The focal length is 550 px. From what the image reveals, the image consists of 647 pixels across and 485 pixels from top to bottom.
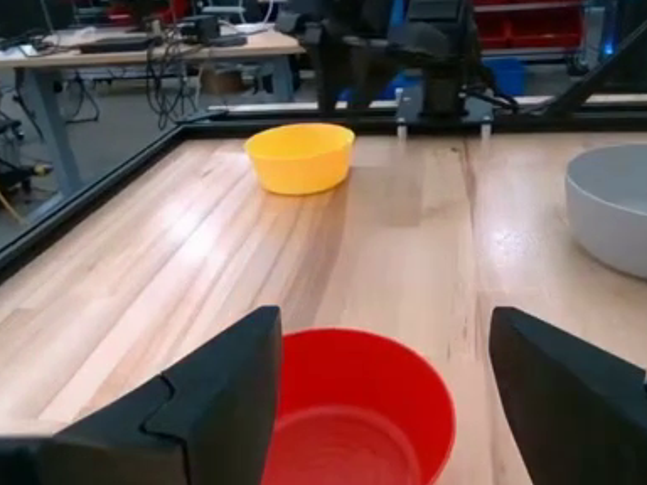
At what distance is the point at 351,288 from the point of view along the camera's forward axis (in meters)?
0.42

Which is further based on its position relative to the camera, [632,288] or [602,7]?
[602,7]

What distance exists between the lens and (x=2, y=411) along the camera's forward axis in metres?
0.33

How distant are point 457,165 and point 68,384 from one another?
0.47 metres

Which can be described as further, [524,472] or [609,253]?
[609,253]

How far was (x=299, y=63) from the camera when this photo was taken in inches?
106.79

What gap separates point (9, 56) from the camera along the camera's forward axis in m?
2.63

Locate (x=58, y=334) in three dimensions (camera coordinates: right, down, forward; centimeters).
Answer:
(-19.2, 6.7, 40.1)

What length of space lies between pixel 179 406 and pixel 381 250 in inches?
16.21

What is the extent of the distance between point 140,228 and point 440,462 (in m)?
0.41

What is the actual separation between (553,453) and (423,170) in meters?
0.56

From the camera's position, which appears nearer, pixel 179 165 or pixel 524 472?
pixel 524 472

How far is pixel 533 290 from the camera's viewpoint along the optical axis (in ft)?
1.31

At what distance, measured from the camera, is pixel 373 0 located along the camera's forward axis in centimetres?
47.7

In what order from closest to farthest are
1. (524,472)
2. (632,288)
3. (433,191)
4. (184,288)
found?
(524,472)
(632,288)
(184,288)
(433,191)

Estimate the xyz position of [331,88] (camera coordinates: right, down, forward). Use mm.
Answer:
(8, -154, 543)

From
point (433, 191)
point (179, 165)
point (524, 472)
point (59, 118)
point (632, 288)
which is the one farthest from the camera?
point (59, 118)

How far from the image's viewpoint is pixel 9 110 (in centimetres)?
363.8

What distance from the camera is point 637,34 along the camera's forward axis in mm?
673

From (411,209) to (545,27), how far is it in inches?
161.72

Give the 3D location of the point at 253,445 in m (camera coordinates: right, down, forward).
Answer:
(-0.011, 0.032, 0.086)

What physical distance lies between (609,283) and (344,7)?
1.029ft

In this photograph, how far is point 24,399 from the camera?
341 mm
